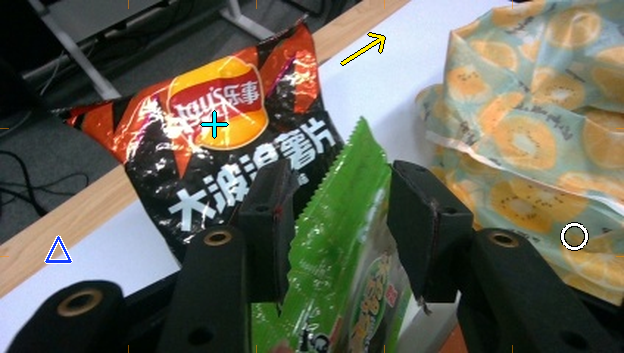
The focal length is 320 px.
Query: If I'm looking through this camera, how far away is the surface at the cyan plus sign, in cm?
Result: It's 18.1 cm away.
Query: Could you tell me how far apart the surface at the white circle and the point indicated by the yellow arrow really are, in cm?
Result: Around 34.5 cm.
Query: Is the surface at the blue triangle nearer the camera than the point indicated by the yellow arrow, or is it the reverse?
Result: It's the surface at the blue triangle.
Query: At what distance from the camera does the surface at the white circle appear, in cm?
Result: Depth: 19.9 cm.
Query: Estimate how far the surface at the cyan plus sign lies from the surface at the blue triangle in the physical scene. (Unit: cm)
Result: They're about 27.2 cm apart.
